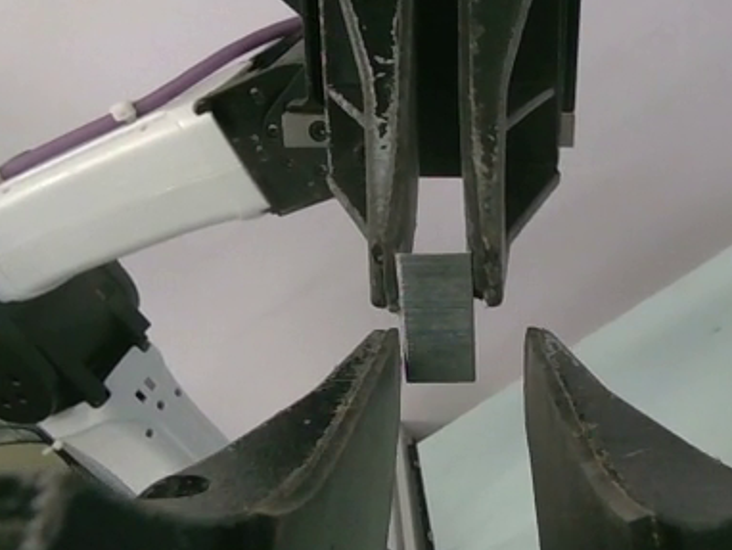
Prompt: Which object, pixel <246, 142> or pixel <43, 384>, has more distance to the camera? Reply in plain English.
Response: Pixel <43, 384> lies farther out.

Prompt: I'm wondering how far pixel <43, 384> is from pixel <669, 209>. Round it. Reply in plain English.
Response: roughly 0.63 metres

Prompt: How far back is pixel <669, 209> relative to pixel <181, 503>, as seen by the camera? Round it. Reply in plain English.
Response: About 0.71 metres.

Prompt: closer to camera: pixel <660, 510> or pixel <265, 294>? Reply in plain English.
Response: Closer: pixel <660, 510>

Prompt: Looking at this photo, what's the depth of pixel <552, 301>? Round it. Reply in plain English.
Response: 0.83 metres from the camera.

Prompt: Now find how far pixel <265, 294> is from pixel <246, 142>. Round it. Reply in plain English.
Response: It comes to 0.50 metres.

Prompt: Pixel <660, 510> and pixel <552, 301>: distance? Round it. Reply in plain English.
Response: approx 0.79 metres

